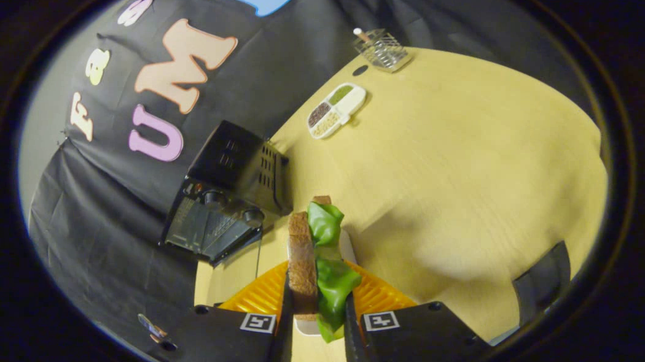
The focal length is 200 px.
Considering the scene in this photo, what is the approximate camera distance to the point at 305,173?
437mm

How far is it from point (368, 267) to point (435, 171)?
16.7cm

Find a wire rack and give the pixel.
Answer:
(382, 50)

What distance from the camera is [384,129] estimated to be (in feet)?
1.098

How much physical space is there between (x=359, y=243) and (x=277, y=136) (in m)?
0.543

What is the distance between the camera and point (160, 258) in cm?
76.8

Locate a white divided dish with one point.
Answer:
(336, 111)

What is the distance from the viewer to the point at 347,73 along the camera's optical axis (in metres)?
0.552

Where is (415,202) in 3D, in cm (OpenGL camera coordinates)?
(11.8, -3.1, -23.5)

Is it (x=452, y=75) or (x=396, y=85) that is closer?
(x=452, y=75)

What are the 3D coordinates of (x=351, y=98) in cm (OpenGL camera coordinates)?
(7.0, 22.4, -43.7)

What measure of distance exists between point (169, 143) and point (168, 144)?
1.3cm

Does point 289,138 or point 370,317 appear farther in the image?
point 289,138

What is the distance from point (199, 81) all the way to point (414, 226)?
2.596 ft

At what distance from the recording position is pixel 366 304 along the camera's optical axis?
8.2 cm

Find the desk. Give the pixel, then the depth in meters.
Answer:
(473,186), 0.185 meters

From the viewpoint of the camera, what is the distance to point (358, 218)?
286mm

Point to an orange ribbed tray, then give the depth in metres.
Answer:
[379, 294], 0.090 metres

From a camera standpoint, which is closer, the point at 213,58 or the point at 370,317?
the point at 370,317

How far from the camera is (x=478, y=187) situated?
181mm

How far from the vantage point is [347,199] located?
31.9 centimetres
